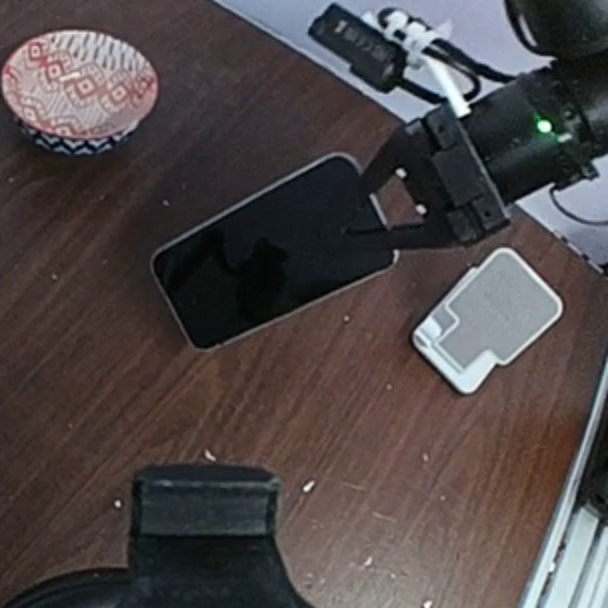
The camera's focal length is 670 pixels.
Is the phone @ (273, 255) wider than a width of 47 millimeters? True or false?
True.

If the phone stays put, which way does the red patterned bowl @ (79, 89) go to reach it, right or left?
Right.

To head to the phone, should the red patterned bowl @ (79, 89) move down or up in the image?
Down.

